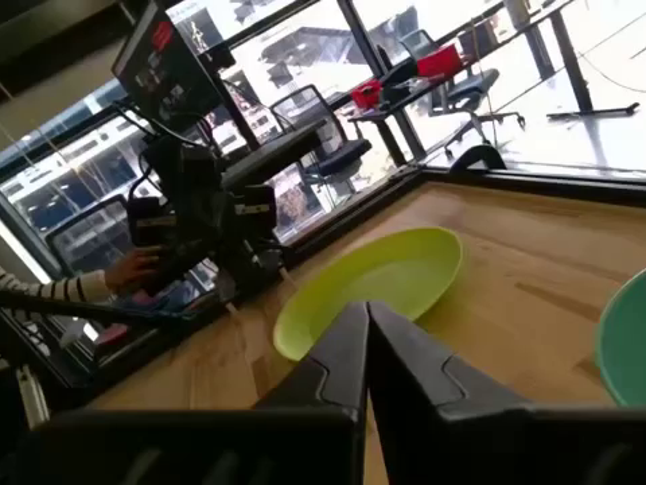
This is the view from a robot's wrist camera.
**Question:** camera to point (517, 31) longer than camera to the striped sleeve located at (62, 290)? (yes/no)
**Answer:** Yes.

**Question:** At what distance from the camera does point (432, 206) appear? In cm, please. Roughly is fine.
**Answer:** 69 cm.

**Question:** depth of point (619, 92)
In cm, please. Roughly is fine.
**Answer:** 321 cm.

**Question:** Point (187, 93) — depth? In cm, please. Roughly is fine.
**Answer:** 131 cm.

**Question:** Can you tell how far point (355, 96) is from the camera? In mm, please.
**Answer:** 3176 mm.

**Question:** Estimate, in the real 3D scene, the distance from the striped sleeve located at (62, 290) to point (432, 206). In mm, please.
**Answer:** 607 mm.

